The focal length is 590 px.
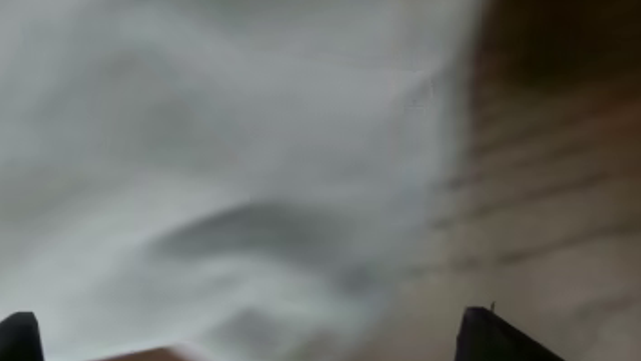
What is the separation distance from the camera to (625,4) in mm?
120

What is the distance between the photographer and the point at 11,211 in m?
0.182

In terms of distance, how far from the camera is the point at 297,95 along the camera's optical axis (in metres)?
0.143

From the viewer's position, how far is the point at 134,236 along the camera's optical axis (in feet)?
0.576

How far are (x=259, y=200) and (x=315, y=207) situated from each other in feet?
0.051

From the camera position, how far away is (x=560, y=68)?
128mm

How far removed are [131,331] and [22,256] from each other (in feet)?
0.148

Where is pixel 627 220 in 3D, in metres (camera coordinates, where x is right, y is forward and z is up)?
(0.068, 0.141, -0.009)

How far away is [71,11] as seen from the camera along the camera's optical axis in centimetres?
14.5

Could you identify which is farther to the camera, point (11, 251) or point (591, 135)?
point (11, 251)

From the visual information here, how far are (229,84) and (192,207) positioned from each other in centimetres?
4.0

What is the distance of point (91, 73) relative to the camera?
0.152m

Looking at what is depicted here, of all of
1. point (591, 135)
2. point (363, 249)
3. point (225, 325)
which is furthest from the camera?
point (225, 325)

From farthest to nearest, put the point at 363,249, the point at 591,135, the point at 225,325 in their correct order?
the point at 225,325 → the point at 363,249 → the point at 591,135

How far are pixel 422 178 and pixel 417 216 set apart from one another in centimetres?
1.1

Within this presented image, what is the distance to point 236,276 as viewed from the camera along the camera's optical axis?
0.174 m

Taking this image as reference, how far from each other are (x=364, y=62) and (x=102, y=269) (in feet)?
0.361

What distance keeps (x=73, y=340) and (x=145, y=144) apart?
0.091 meters

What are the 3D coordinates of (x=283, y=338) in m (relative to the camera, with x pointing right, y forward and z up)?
(-0.012, 0.181, -0.048)

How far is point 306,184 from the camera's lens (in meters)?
0.154

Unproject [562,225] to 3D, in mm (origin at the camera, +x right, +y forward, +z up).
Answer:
(55, 144, -10)

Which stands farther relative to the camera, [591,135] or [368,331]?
[368,331]
